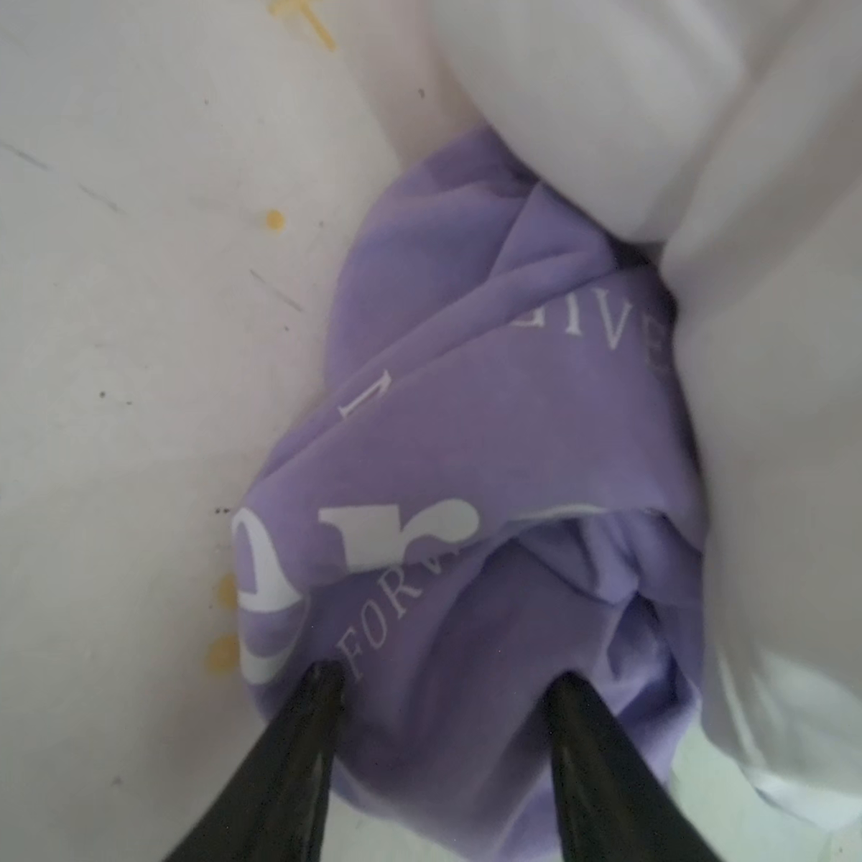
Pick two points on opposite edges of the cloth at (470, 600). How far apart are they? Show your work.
True span ≈ 10.9 cm
Edge pixels: (376, 814), (627, 245)
Apparent span = sqrt((627 - 376)^2 + (814 - 245)^2) = 622 px
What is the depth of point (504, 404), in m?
0.075
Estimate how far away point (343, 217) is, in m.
0.118
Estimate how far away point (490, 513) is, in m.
0.073
